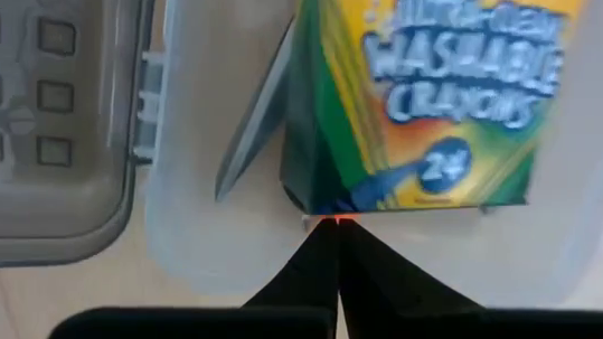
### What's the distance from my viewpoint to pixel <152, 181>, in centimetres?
Around 12.3 centimetres.

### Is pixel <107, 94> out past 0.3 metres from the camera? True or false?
False

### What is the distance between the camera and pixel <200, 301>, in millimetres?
136 millimetres or so.

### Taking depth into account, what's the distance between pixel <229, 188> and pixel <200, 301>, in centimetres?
It's about 4.6 centimetres.

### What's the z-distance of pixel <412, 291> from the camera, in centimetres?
I'd estimate 6.4 centimetres.

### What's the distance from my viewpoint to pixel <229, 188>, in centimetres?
12.8 centimetres or so.

